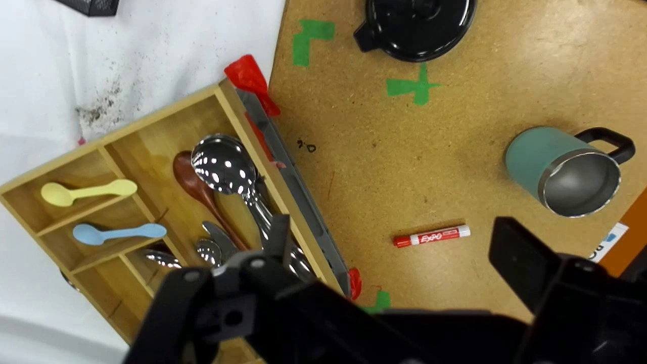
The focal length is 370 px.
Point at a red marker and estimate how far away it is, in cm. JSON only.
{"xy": [431, 236], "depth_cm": 59.4}
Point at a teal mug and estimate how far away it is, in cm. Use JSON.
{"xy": [539, 156], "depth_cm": 47.2}
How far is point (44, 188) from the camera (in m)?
0.429
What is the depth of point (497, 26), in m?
0.475
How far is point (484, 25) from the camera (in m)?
0.474
